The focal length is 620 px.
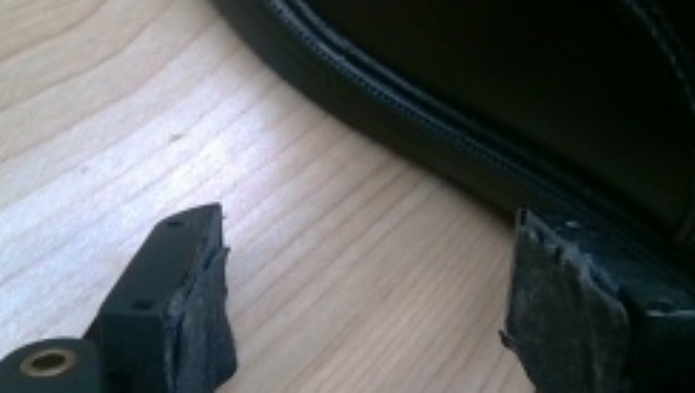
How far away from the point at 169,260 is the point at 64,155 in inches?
2.01

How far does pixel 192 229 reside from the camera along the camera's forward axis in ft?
0.300

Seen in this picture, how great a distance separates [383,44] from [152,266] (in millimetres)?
75

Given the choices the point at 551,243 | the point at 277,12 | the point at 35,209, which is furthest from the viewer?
the point at 277,12

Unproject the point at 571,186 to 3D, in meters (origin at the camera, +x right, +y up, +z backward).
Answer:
(0.043, 0.002, -0.124)

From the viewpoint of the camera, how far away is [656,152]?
4.59 inches

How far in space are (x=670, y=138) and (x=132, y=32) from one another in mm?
109

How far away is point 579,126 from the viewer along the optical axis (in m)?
0.123

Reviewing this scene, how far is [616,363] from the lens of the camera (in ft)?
0.238

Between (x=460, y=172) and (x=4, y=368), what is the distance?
0.336 feet

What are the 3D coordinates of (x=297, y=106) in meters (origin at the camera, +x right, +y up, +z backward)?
(-0.012, 0.020, -0.143)

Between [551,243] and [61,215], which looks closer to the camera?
[551,243]

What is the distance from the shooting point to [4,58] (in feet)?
0.397

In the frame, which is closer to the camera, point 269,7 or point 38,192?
point 38,192

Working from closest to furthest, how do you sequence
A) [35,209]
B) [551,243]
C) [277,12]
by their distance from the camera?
[551,243] → [35,209] → [277,12]

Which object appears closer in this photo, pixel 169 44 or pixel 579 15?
pixel 579 15

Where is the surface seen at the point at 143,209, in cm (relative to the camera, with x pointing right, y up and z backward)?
(-4.0, -0.3, -12.0)

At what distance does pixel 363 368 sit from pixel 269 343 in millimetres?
20

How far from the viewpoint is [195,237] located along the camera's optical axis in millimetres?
89

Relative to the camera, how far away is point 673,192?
11.9cm

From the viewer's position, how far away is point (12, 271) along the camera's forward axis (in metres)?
0.106

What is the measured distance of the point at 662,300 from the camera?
0.072 meters

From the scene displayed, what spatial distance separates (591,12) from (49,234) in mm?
103
